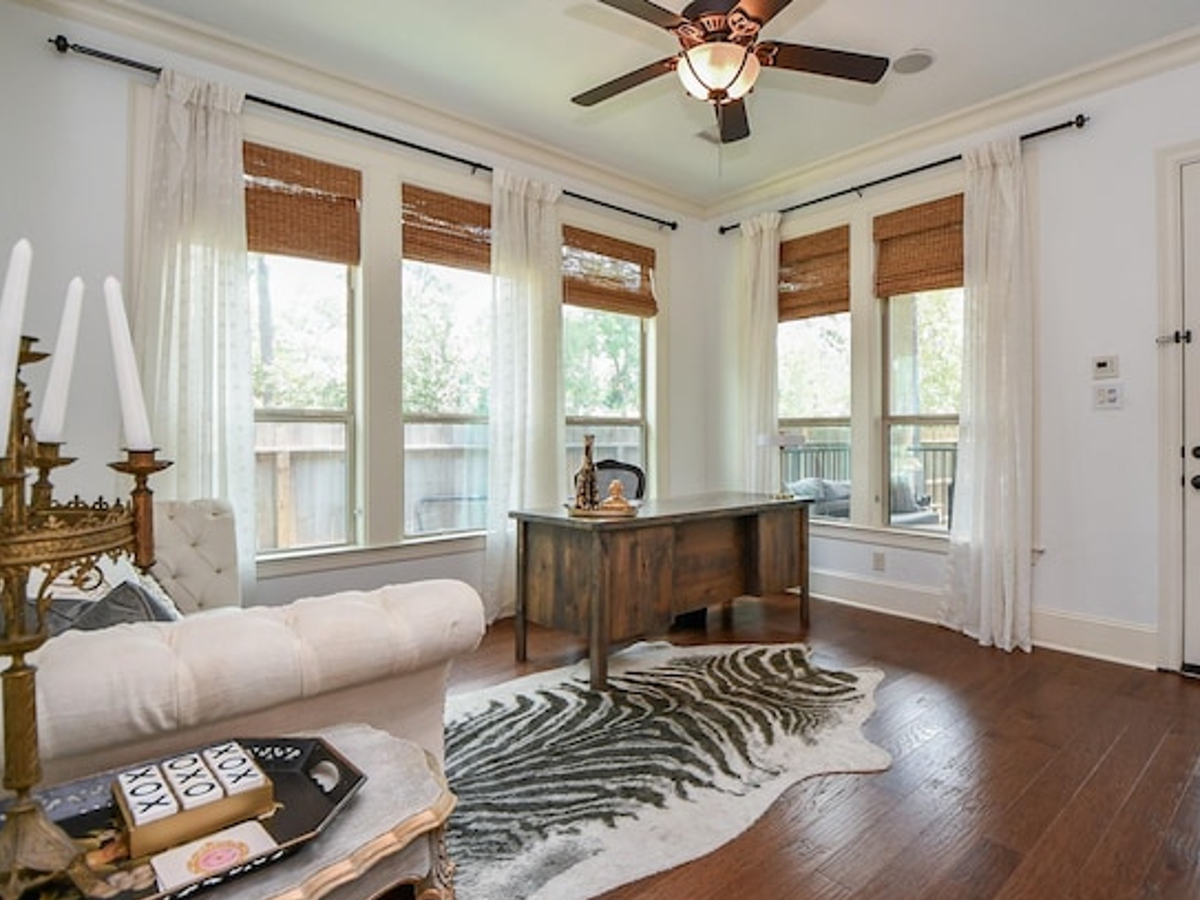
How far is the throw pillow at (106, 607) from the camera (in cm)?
156.6
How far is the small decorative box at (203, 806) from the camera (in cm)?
85.5
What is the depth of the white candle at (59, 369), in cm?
84.1
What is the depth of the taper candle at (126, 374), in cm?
86.8
